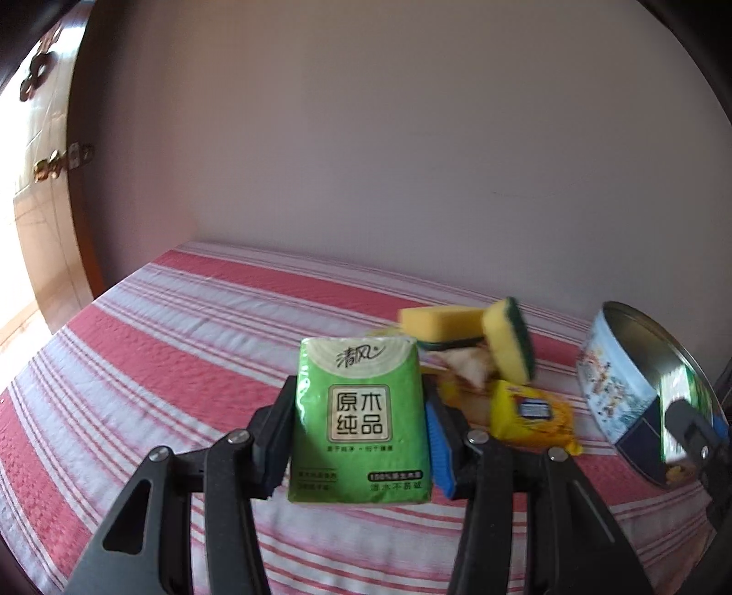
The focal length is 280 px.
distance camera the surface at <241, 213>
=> around 0.430m
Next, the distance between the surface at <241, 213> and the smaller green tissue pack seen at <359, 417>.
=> around 0.444m
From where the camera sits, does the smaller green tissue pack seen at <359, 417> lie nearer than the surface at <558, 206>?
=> yes
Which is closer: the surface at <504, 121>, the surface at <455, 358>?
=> the surface at <455, 358>
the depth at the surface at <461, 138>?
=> around 0.296m
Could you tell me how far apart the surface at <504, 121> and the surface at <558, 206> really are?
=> around 0.136m
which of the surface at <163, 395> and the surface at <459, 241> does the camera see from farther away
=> the surface at <459, 241>
